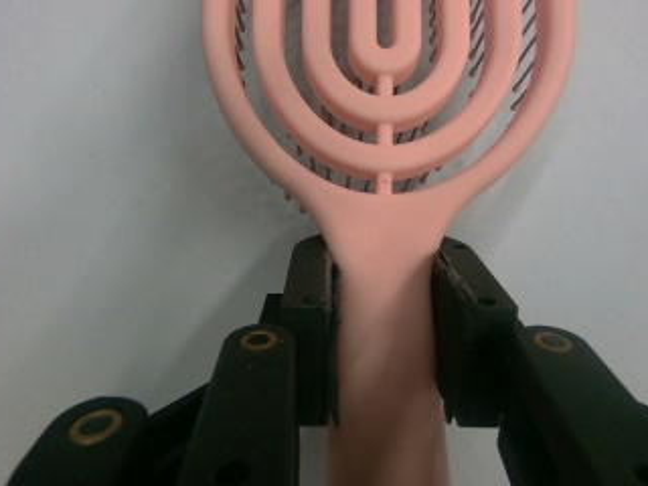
(1) Seen from the camera, which is farther off, the spot at pixel (227, 75) or the spot at pixel (555, 363)? Answer in JSON.
Solution: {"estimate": "spot at pixel (227, 75)"}
(2) Looking at this photo, what's the depth of the spot at pixel (244, 314) (m)? Round it. Answer in JSON.
Solution: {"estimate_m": 0.12}
(3) For this image, determine the depth of the spot at pixel (207, 276). Give it in m. Round it. Answer in JSON.
Solution: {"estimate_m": 0.12}
(4) How much depth separates the spot at pixel (440, 156) from the spot at pixel (165, 209) (m)? Round it. Answer in JSON.
Solution: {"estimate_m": 0.04}
(5) What is the distance between the camera and the spot at pixel (365, 284) (m)? Round it. Answer in JSON.
Solution: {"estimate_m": 0.08}
